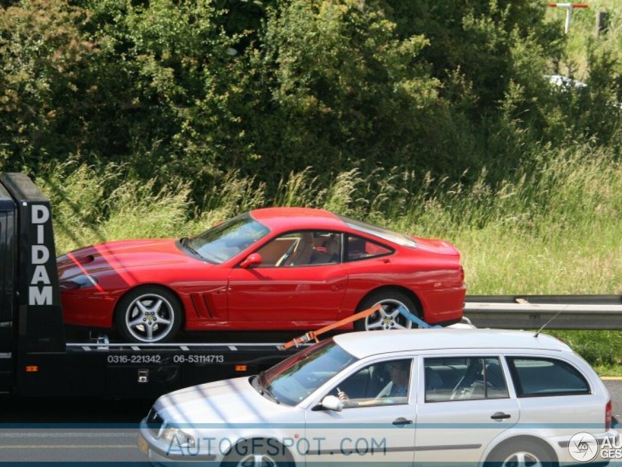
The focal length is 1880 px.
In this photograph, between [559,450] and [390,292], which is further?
[390,292]

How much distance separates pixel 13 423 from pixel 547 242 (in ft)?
60.9

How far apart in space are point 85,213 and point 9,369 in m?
15.6

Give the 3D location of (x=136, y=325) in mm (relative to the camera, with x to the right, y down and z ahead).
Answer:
(-1685, 887, 18176)

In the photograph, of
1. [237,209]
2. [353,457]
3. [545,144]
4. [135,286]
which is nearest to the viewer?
[353,457]

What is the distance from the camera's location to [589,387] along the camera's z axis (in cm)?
1525

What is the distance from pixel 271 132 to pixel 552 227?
224 inches

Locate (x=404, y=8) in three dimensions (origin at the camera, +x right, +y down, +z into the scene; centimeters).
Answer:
(211, -506, 4242)

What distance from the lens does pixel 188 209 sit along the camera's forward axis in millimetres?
34267

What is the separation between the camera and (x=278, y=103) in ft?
119

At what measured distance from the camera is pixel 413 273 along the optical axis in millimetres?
19195

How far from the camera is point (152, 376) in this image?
56.8 feet

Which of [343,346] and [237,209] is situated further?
[237,209]

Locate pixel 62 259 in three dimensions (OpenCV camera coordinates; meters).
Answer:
(-2.57, 0.27, 19.44)

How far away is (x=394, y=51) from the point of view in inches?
1493

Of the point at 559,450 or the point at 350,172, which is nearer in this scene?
the point at 559,450

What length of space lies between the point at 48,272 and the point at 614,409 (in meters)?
6.67

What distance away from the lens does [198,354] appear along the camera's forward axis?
57.2 feet

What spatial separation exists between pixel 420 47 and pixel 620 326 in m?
16.9

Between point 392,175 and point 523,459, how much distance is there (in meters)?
23.5

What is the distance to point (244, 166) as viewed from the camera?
1410 inches

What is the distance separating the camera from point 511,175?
130ft

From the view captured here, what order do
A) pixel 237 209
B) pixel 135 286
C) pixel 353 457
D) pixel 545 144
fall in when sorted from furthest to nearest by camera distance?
1. pixel 545 144
2. pixel 237 209
3. pixel 135 286
4. pixel 353 457
